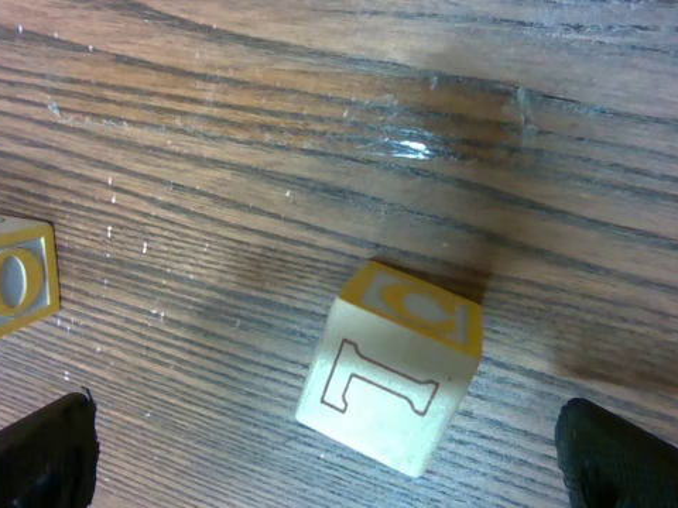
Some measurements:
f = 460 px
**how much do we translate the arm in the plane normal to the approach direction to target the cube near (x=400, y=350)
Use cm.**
Right: 1.2 centimetres; up: 1.8 centimetres.

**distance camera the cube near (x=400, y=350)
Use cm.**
8.7 centimetres.

